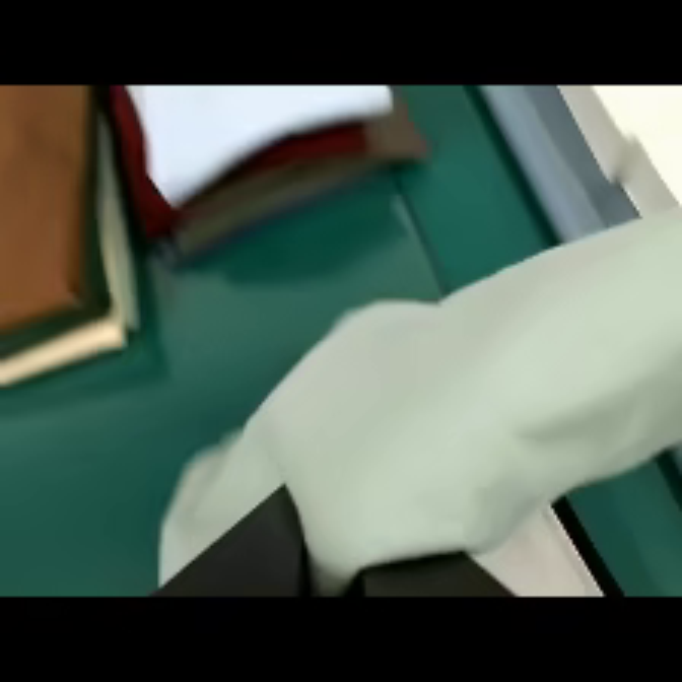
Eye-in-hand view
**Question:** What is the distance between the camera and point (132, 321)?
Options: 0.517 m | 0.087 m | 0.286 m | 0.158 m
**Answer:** 0.517 m

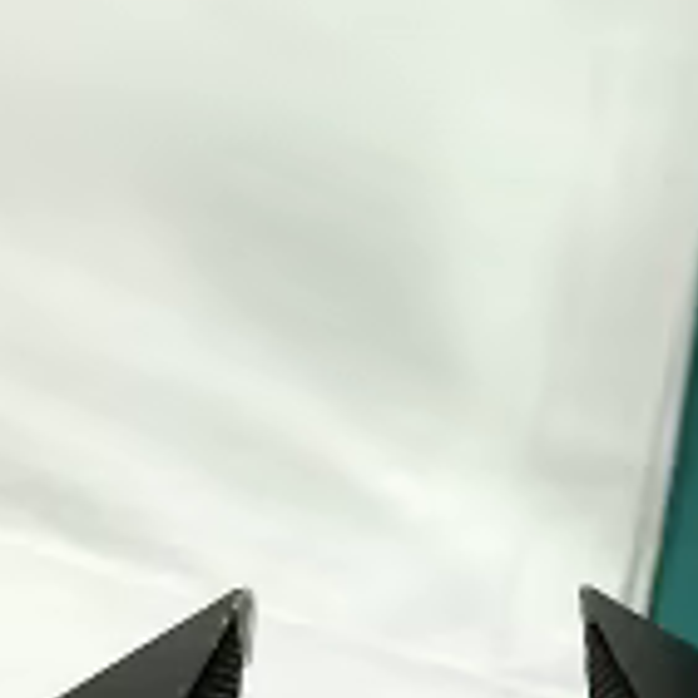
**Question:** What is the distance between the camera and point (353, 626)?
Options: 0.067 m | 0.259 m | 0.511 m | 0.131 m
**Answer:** 0.259 m

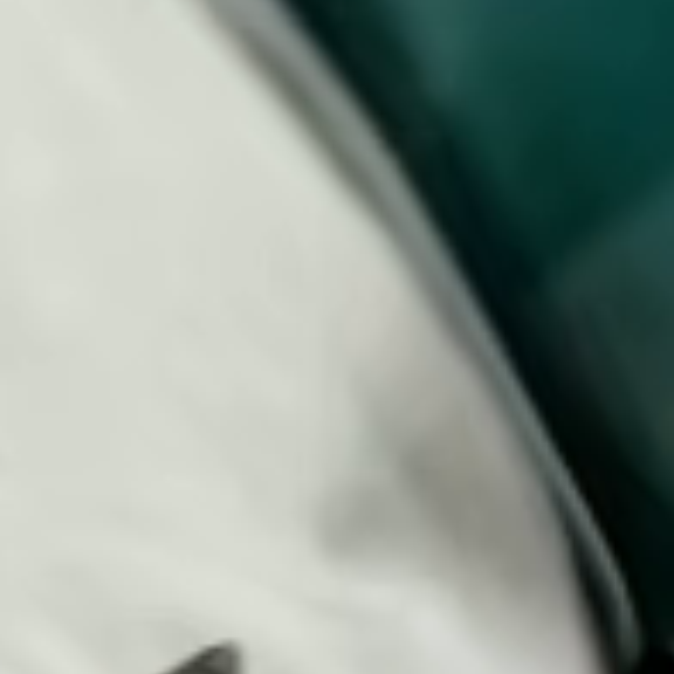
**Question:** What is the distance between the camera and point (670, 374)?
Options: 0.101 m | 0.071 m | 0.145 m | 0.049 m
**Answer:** 0.145 m

